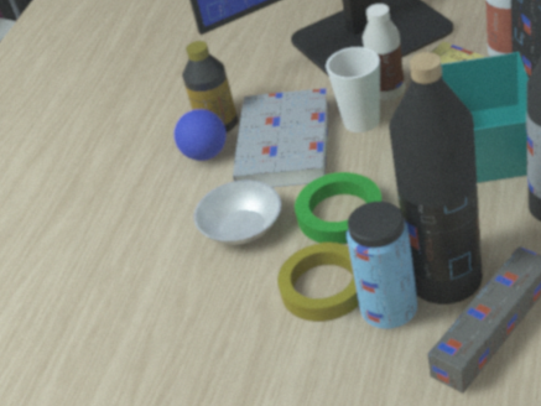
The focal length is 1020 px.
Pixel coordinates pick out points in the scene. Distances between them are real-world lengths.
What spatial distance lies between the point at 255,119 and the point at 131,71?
0.293 m

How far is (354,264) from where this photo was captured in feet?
3.627

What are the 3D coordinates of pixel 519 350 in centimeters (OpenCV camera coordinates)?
(27.3, 16.3, 109.9)

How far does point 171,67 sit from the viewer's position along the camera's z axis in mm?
1637

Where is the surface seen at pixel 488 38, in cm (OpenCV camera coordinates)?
(32.2, -24.3, 149.5)

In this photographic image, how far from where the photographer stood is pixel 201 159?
4.663 ft

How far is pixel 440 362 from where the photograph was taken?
1062mm

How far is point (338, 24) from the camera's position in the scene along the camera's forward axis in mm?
1627

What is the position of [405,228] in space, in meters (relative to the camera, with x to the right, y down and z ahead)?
(0.145, 0.027, 1.088)

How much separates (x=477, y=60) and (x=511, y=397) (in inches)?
19.73

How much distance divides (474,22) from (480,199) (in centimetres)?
40.8

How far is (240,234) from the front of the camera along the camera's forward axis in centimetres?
131.5

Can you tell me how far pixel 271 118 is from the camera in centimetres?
144.8

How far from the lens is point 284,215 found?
4.370 ft

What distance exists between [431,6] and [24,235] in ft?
2.395

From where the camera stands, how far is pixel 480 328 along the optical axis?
1.079m
